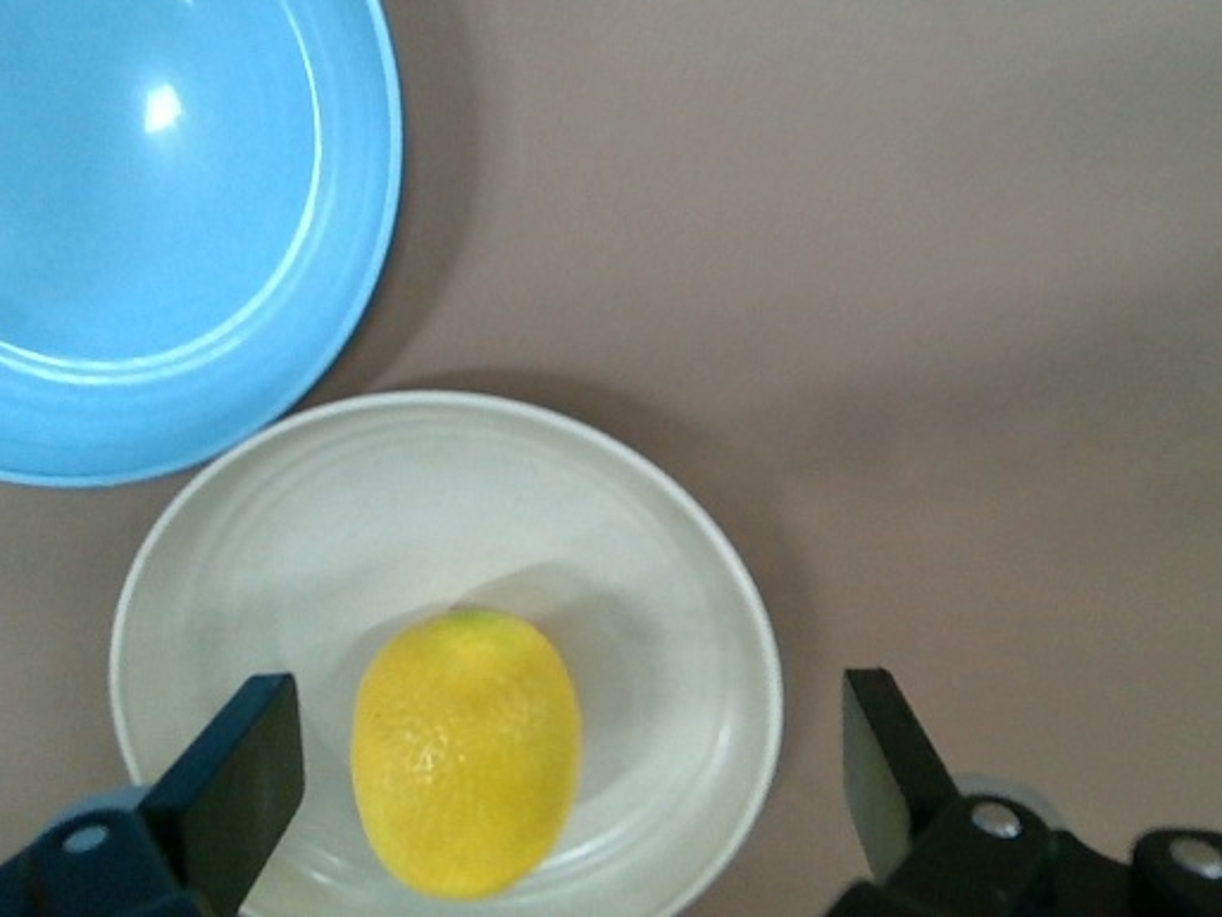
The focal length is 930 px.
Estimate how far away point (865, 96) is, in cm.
23.9
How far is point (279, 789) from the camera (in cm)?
14.0
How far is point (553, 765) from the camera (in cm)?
24.9
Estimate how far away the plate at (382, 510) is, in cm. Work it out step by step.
Real size: about 19.6 cm
Opposite edges: (113, 653), (775, 653)
Size in the image = 775 - 113 = 662 px
Distance from the camera = focal length * real size / size in the image = 930 * 19.6 / 662 = 27.5 cm
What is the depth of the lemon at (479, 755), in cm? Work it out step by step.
Real size: about 6.1 cm
Opposite edges: (351, 755), (577, 755)
Size in the image = 577 - 351 = 226 px
Distance from the camera = focal length * real size / size in the image = 930 * 6.1 / 226 = 25.1 cm
